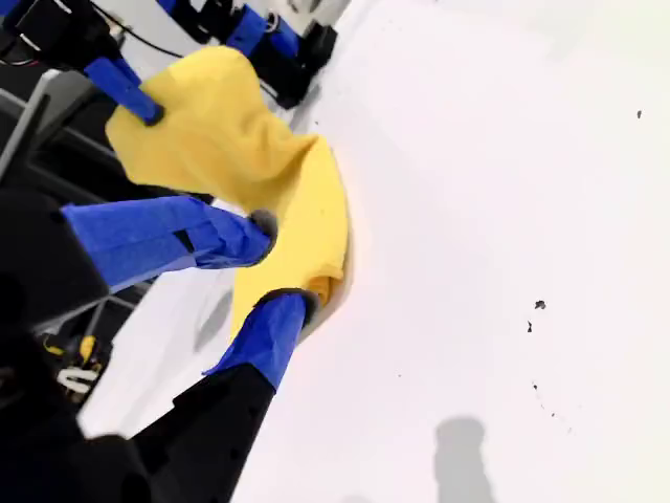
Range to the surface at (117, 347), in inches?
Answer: It's 32.0 inches away.
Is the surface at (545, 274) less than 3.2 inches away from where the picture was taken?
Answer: No
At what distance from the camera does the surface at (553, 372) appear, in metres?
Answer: 0.147 metres, roughly.
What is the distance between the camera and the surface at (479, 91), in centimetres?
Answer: Somewhere near 24.8 centimetres.
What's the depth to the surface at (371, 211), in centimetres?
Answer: Its depth is about 28.2 centimetres.
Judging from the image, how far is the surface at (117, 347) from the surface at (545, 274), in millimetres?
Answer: Around 803 millimetres, point to point.
